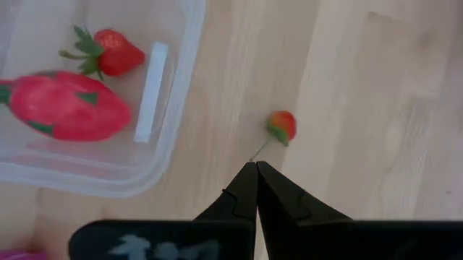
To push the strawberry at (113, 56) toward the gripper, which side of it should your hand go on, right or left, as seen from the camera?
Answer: Left
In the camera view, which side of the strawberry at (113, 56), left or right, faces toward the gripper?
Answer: Right
